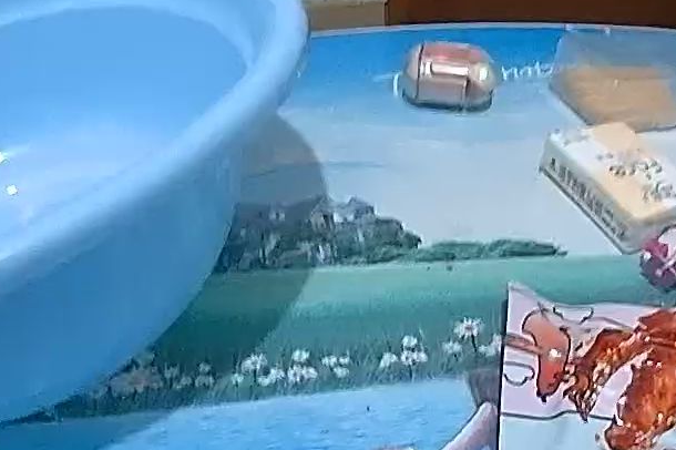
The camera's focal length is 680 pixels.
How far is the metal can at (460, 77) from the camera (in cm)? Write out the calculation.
Actual size ≈ 4.6 cm
Endpoints: (402, 71), (497, 81)
Apparent size = √((497 − 402)² + (81 − 71)²) = 96 px
Distance = focal length × actual size / apparent size = 680 × 4.6 / 96 = 32.6 cm
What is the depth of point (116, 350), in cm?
18.5
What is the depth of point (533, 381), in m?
0.209
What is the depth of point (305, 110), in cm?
32.8
